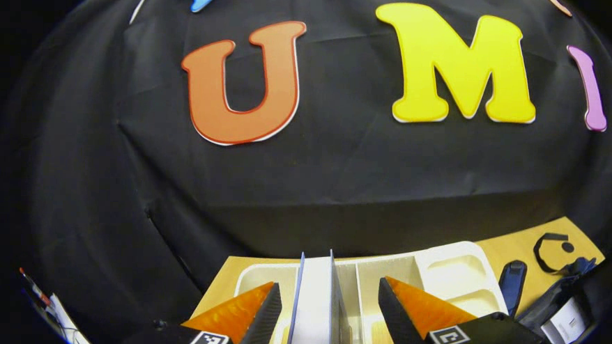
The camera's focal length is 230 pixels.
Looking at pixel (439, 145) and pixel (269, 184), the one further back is pixel (269, 184).
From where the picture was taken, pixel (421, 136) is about 388 millimetres away.
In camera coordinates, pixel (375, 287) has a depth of 277 millimetres.
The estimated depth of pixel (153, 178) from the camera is 561 millimetres.
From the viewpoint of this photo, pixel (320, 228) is 495 millimetres away.
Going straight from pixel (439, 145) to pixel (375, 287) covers 326 millimetres.
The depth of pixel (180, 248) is 649 millimetres.
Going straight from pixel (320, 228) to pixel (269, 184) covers 165 millimetres.
